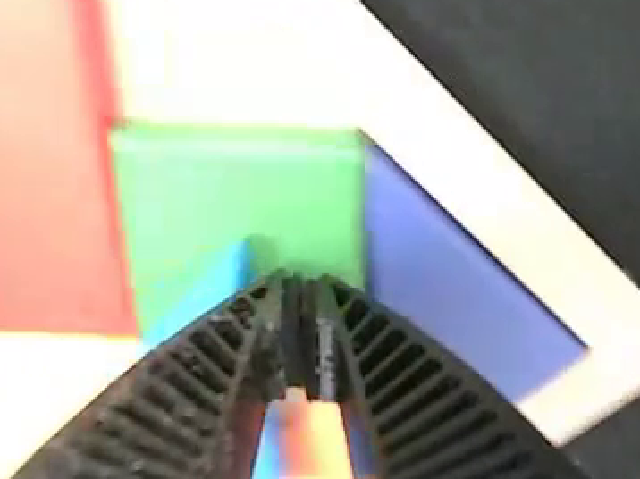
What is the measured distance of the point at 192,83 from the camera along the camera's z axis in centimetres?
11.7

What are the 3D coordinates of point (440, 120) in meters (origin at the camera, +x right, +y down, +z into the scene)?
(0.017, -0.017, 0.114)

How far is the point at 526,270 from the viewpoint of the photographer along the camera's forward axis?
0.414ft

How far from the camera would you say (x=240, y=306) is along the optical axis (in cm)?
11.9

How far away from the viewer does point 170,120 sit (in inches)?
4.75

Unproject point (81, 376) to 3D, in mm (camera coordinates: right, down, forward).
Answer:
(-41, 24, 145)

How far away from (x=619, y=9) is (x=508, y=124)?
0.022 meters

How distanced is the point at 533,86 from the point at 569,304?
3.6cm

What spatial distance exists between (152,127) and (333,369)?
0.044m

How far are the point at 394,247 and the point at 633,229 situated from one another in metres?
0.038

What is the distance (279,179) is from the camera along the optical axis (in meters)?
0.120

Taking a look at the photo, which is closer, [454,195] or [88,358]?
[454,195]

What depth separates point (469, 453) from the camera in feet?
0.302

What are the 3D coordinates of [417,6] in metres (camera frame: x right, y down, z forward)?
(0.014, -0.033, 0.111)

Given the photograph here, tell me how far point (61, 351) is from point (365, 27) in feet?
0.254

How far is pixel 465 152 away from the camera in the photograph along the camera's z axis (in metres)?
0.116

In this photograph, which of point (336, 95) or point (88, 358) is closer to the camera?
point (336, 95)

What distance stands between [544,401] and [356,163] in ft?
0.182

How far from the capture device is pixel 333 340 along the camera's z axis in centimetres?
11.4

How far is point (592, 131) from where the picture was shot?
119mm
